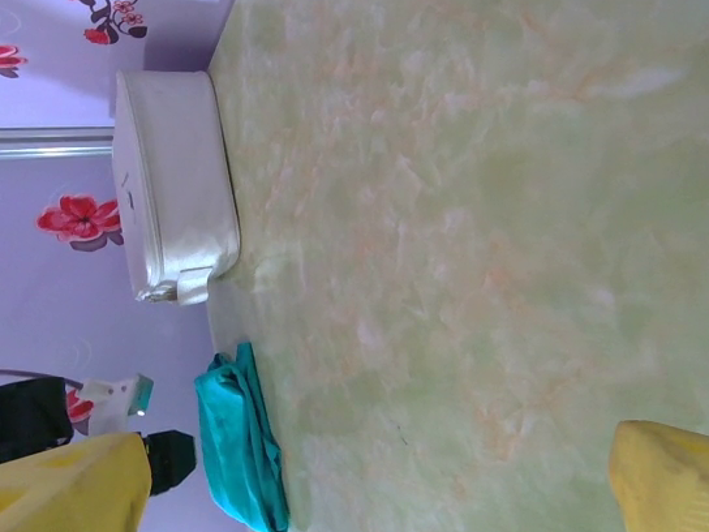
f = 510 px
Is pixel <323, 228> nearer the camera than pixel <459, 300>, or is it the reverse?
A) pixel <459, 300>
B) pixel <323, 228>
A) pixel <459, 300>

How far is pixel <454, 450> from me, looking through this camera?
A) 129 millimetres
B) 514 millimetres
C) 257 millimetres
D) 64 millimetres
C) 257 millimetres

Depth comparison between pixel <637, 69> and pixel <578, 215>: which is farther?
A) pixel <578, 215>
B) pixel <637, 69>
A) pixel <578, 215>

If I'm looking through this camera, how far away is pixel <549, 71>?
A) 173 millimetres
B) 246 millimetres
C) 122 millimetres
A) 173 millimetres

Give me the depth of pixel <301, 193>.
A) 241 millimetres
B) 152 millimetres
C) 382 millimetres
C) 382 millimetres

